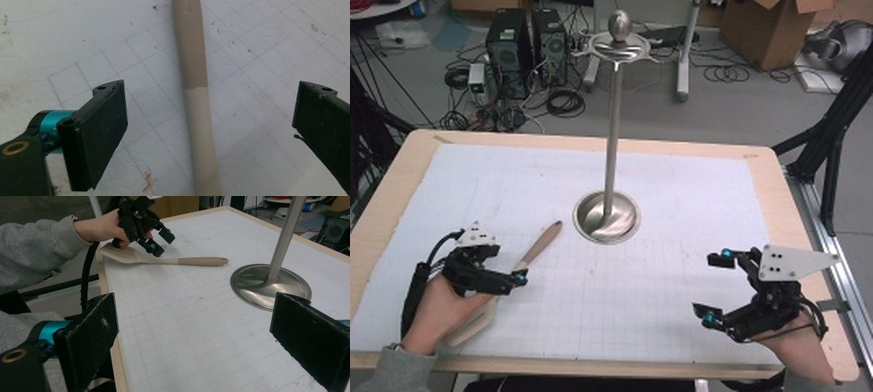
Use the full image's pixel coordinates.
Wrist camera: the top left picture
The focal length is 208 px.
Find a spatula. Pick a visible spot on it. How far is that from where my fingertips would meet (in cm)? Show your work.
Where the fingertips would meet: at (207, 94), depth ≈ 11.4 cm
Spatula: at (196, 76), depth ≈ 14.5 cm
Ahead = object depth - fingertip depth = 14.5 - 11.4 = 3.1 cm
Right of the fingertips ≈ -0.5 cm
Down from the fingertips ≈ -1.0 cm
Distance = √(ahead² + right² + down²) = √(3.1² + (-0.5)² + (-1.0)²) = 3.3 cm
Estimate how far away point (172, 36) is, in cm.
16.8
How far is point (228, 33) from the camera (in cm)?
17.6
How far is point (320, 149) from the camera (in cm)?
8.0
